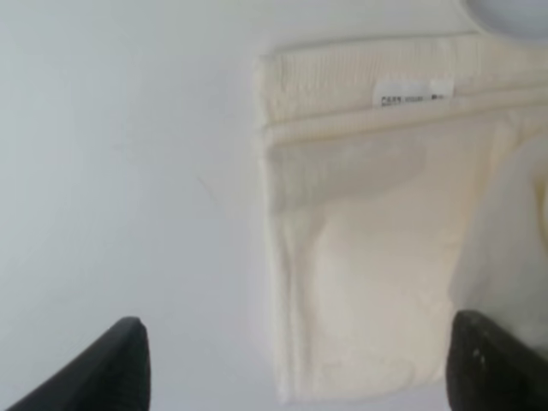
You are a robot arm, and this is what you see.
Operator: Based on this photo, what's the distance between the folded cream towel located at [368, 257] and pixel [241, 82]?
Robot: Estimated: 0.08 meters.
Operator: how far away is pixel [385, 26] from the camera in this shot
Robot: Its depth is about 0.18 meters.
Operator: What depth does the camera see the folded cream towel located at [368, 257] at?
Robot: I'd say 0.21 meters.
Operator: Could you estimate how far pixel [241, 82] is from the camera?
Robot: The camera is 0.18 meters from pixel [241, 82].
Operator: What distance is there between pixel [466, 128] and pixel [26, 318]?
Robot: That's roughly 0.18 meters.
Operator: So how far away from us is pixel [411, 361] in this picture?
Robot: Close to 0.23 meters.
